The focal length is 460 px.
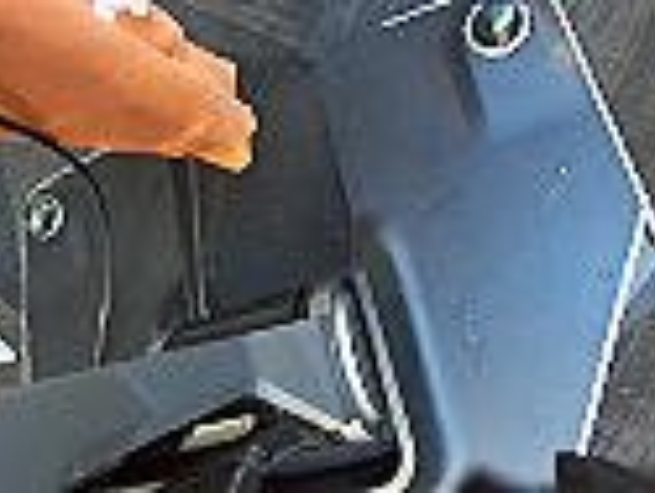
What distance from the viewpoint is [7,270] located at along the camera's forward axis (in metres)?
0.87

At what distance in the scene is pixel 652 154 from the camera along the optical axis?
1.981 ft

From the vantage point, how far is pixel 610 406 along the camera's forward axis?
1.975ft

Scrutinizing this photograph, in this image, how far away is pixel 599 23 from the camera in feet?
2.06

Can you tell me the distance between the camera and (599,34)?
628 millimetres

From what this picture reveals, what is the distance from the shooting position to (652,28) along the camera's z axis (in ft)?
2.00

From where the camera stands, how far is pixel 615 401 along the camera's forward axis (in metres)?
0.60
